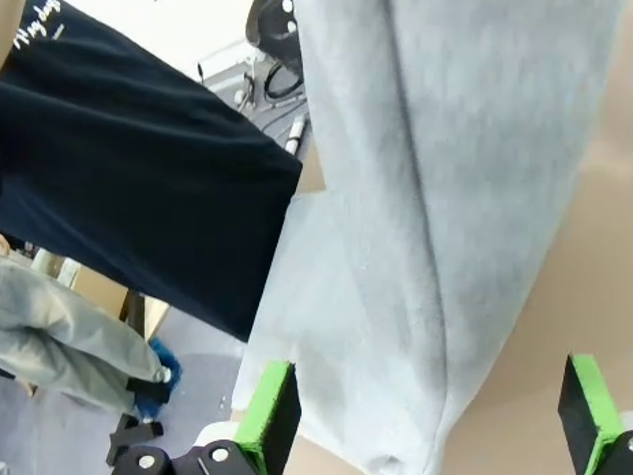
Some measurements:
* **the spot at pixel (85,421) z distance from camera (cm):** 232
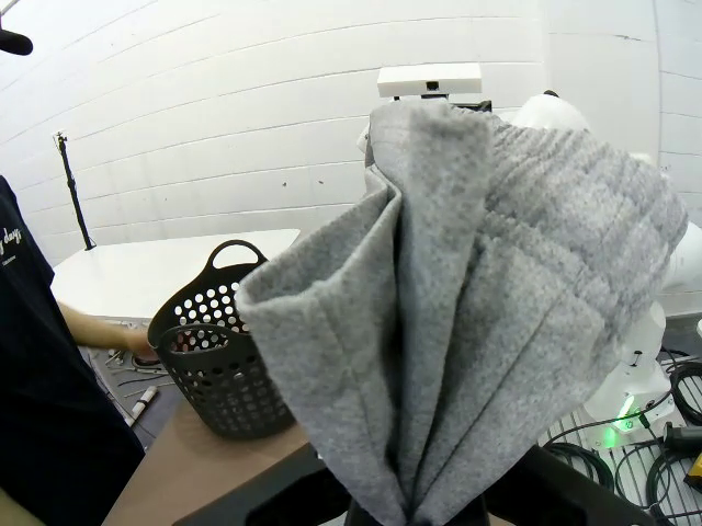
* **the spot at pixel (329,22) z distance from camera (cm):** 140
